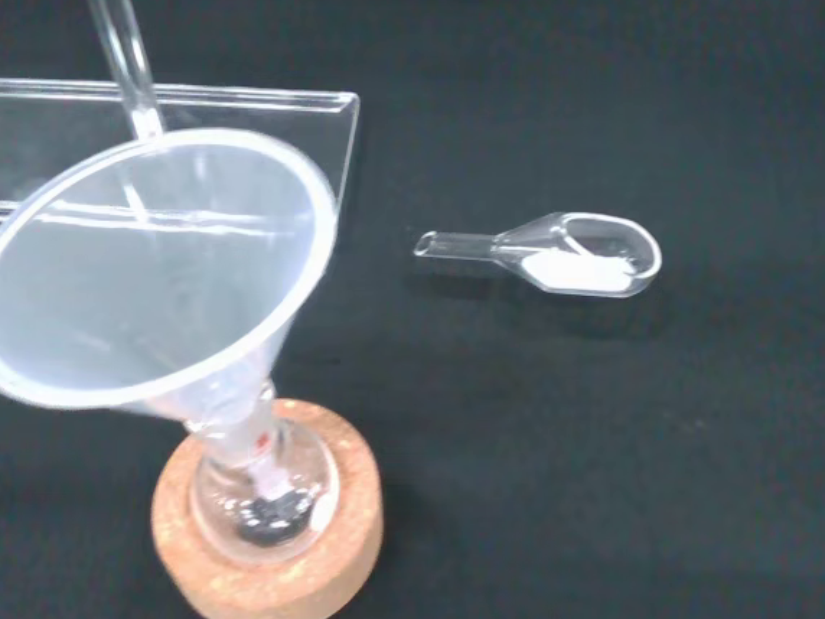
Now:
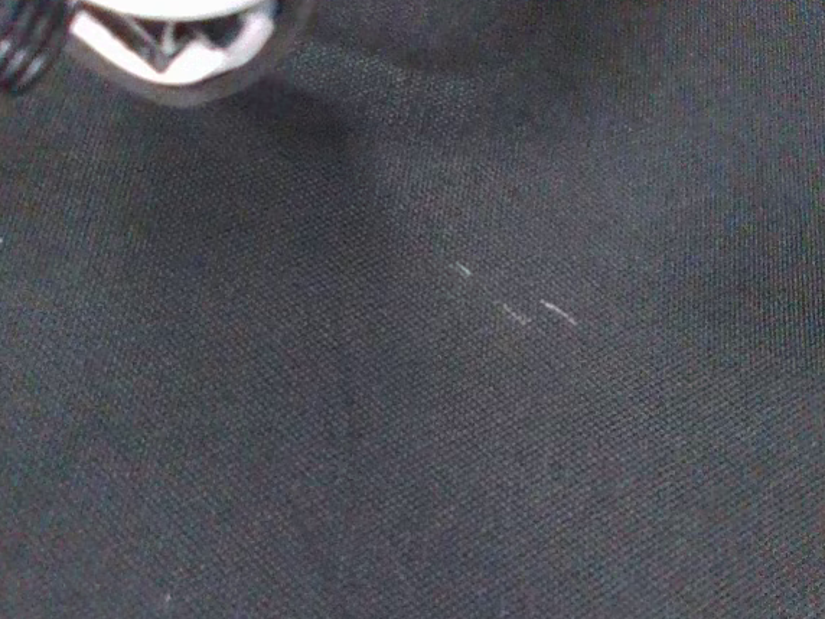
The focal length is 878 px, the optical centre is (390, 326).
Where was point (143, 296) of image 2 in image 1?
[564, 424]
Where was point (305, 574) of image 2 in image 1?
[640, 506]
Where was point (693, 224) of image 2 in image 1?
[756, 383]
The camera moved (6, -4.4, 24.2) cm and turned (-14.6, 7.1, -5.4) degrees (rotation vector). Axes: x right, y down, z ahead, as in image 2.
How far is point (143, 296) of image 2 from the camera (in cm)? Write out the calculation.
In image 1: (564, 424)
Lens distortion: small
Corrected for the turn = (564, 424) rotated by (14.6, -7.1, 5.4) degrees = (454, 210)
Shift in x = 454 − 143 = 311 px
Pixels from centre = 454 − 390 = 64 px
Depth = (focal length × move right − pixels from centre × move ahead) ÷ shift = (878 × 6 − 64 × 24.2) ÷ 311 = (5268 − 1548.8) ÷ 311 = 3719.2 ÷ 311 = 12.0 cm
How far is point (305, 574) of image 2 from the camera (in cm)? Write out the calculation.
In image 1: (640, 506)
Lens distortion: small
Corrected for the turn = (640, 506) rotated by (14.6, -7.1, 5.4) degrees = (515, 295)
Shift in y = 295 − 574 = -279 px
Pixels from centre = 295 − 326 = -31 px
Depth = (focal length × move down − pixels from centre × move ahead) ÷ shift = (878 × (-4.4) − (-31) × 24.2) ÷ (-279) = (-3863.2 − (-750.2)) ÷ (-279) = -3113 ÷ (-279) = 11.2 cm
